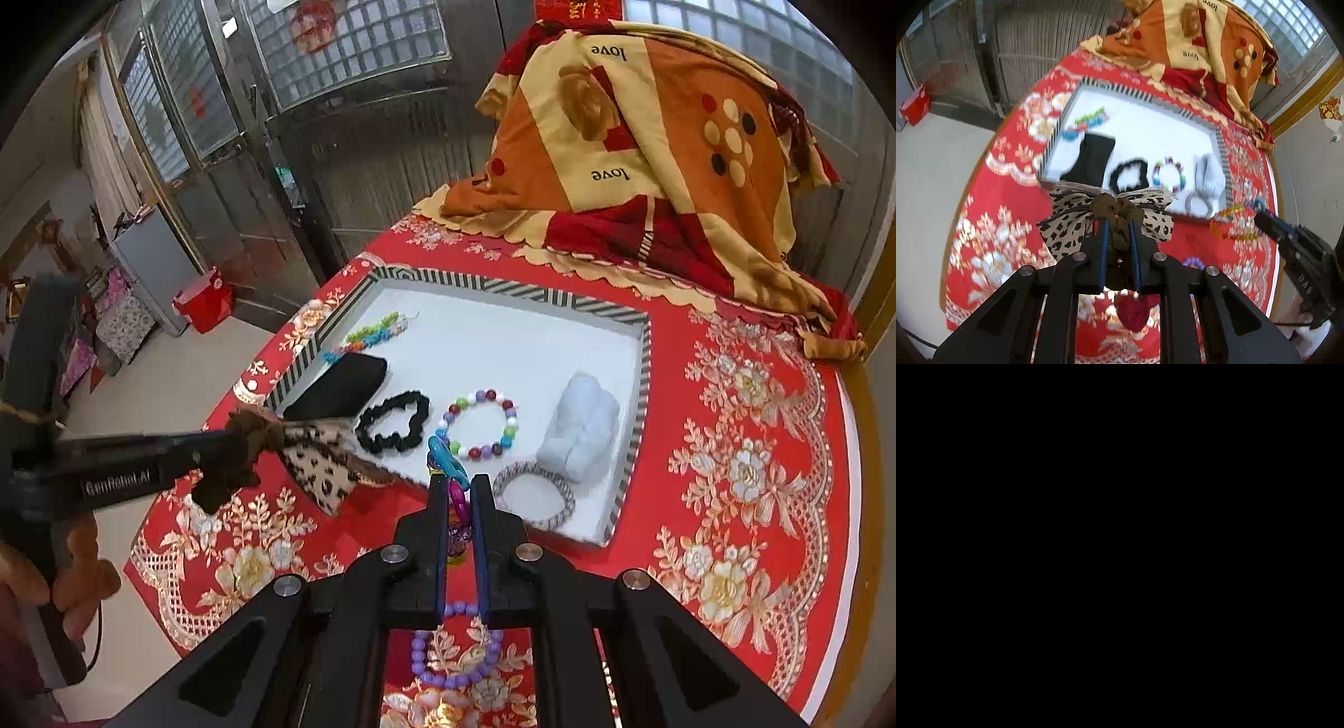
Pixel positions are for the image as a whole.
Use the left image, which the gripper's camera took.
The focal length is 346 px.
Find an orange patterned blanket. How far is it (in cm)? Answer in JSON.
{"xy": [644, 140], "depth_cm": 33.1}
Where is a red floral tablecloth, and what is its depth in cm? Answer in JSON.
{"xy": [728, 448], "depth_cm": 23.8}
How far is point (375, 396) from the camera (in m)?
0.33
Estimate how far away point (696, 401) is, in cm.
27.2
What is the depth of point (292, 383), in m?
0.34
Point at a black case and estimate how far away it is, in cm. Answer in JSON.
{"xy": [339, 395], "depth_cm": 30.0}
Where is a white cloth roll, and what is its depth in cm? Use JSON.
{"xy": [582, 437], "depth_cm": 23.1}
